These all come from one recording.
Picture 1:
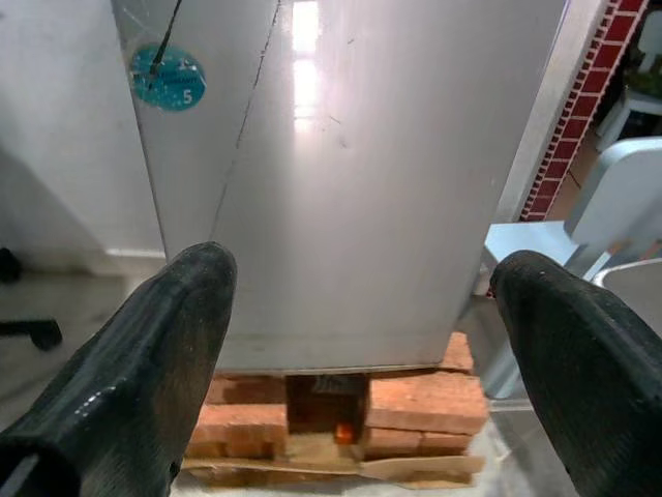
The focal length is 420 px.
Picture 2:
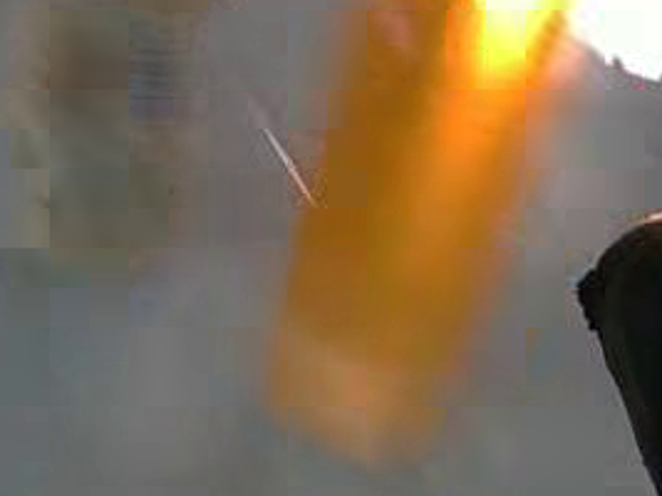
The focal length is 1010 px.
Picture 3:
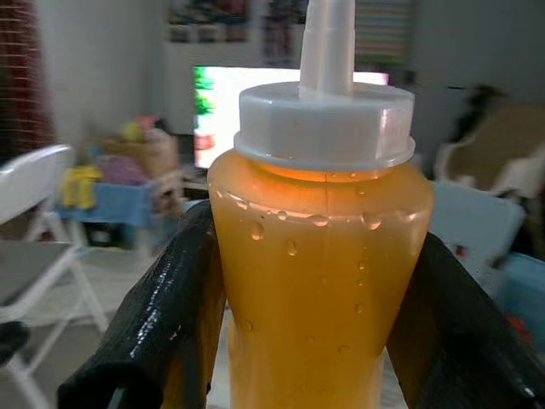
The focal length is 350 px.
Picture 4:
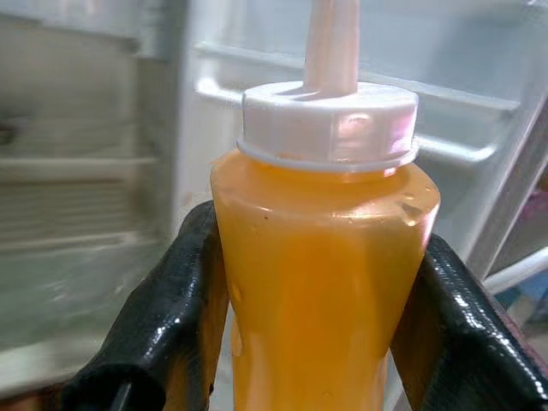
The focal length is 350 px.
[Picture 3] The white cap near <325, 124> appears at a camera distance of 59 mm.
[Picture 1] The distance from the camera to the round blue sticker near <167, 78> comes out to 408 mm.
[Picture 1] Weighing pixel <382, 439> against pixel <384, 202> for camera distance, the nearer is pixel <384, 202>.
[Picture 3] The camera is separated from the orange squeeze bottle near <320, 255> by 61 mm.
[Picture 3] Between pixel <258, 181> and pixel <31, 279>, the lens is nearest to pixel <258, 181>.
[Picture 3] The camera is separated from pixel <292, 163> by 62 mm.
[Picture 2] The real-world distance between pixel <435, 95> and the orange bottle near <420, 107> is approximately 5 mm.
